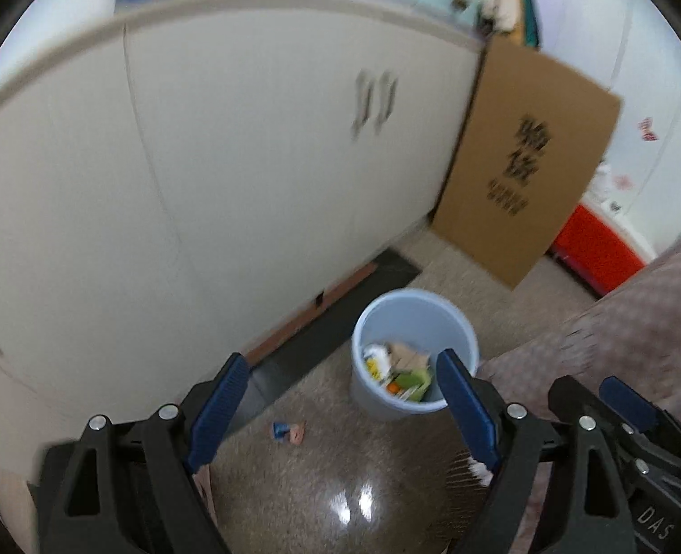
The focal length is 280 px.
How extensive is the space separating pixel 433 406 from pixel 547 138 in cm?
77.4

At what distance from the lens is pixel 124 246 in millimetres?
266

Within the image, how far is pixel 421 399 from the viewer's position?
0.580m

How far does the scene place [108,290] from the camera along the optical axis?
0.895 ft

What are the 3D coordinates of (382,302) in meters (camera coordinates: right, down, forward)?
(0.082, 0.051, 0.538)

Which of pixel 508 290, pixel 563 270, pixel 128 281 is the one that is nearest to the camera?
pixel 128 281

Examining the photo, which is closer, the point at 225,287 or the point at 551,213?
the point at 225,287

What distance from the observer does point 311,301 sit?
30.77 inches

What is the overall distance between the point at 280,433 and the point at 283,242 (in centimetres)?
44.3

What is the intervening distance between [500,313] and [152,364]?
1022mm

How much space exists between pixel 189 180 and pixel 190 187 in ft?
0.038

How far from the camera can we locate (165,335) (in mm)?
406

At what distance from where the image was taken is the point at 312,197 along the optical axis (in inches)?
19.37

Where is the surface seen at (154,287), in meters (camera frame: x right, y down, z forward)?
(-0.272, 0.014, 0.338)

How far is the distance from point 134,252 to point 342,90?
0.384 m

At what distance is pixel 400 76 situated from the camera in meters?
0.425

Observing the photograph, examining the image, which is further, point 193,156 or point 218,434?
point 193,156

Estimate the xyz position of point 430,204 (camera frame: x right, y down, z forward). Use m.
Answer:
(0.348, -0.282, 1.001)

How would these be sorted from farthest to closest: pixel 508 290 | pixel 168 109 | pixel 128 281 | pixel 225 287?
pixel 508 290, pixel 225 287, pixel 128 281, pixel 168 109

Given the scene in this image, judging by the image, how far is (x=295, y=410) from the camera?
2.034 feet

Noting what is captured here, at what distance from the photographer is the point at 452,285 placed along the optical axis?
0.914 meters

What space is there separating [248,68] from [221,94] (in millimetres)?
44

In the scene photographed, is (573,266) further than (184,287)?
Yes
